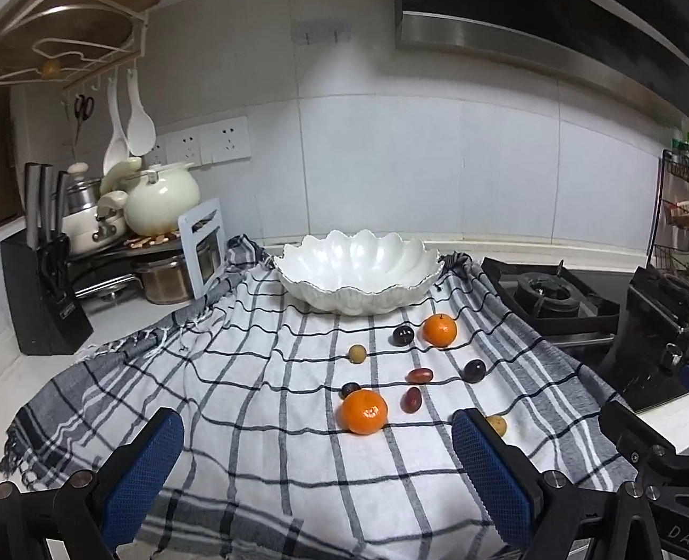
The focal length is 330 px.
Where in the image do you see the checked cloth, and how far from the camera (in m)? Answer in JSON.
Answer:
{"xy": [236, 381], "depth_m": 0.362}

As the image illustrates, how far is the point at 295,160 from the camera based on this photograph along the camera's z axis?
632 millimetres

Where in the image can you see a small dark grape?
(349, 390)

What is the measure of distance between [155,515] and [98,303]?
1.909 ft

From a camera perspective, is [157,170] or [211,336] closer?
[211,336]

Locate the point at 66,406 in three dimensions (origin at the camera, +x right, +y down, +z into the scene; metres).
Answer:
(-0.373, 0.160, 0.295)

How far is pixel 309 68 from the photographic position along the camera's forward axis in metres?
0.552

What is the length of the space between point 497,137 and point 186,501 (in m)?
0.785

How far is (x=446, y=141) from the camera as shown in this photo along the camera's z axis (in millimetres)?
613

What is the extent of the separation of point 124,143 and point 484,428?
69.9 centimetres

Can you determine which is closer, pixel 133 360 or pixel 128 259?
pixel 133 360

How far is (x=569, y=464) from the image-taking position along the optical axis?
0.729 ft

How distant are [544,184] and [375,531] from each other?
75.6 centimetres

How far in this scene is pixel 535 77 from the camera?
53.6 centimetres

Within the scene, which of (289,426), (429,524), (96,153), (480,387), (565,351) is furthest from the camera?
(96,153)

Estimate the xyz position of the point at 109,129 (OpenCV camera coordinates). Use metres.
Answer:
(-0.474, -0.334, 0.500)

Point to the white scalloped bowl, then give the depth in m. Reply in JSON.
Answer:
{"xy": [357, 275], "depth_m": 0.620}

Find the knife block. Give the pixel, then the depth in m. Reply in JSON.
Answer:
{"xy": [42, 296], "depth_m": 0.353}

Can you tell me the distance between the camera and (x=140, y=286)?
24.80 inches

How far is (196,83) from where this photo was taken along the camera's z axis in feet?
1.802

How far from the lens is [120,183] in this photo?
49.2 centimetres
